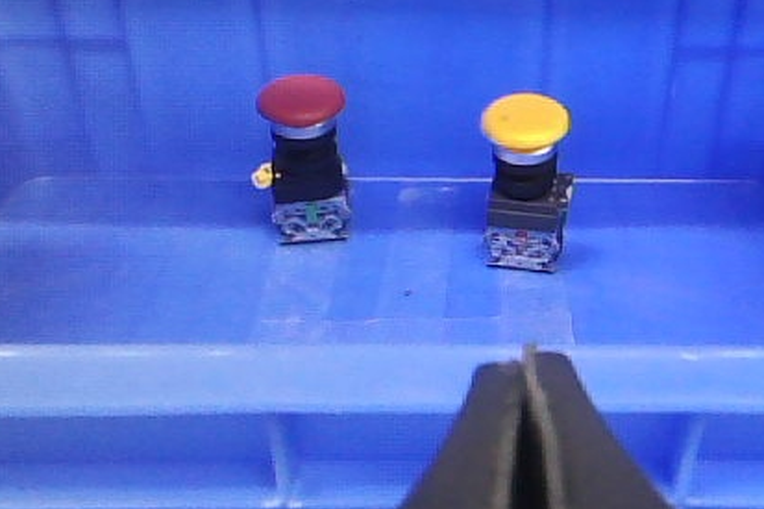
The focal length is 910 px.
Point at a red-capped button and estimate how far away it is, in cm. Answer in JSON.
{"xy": [296, 100], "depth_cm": 40.4}
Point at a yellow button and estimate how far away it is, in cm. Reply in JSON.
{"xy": [522, 123], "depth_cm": 39.0}
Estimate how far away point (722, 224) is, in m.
0.461
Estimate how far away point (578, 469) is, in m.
0.085
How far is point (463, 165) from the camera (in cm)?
48.1
